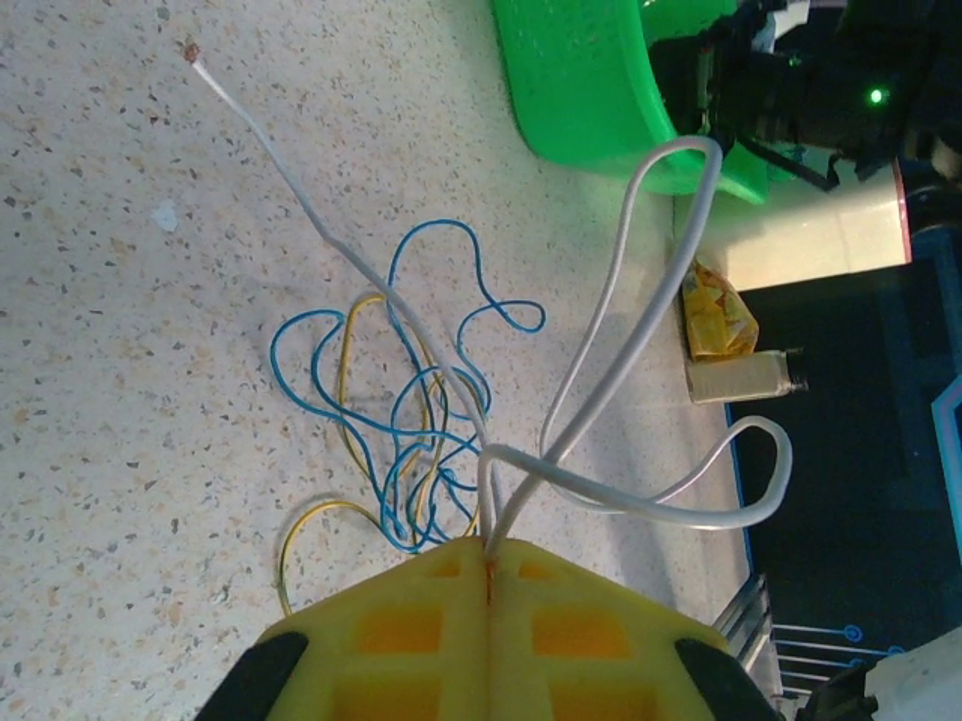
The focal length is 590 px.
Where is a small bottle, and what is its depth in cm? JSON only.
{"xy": [770, 374], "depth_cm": 54.1}
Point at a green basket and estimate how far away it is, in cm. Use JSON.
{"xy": [589, 108], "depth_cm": 32.3}
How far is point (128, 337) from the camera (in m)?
0.17
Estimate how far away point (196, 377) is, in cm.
18.3
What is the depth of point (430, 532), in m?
0.26
